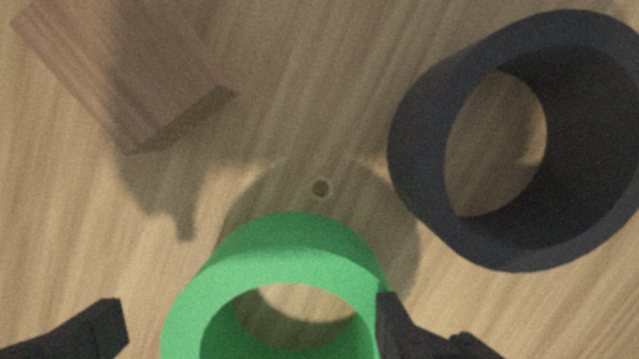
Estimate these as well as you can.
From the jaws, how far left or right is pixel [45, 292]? It's 12.8 cm left.
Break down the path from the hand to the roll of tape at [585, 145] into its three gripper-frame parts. Head 14.9 cm right, 6.8 cm up and 3.0 cm forward.
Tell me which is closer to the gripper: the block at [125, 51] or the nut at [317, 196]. The nut is nearer.
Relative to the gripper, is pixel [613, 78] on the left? no
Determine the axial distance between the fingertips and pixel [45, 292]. 4.5 cm from the fingertips.
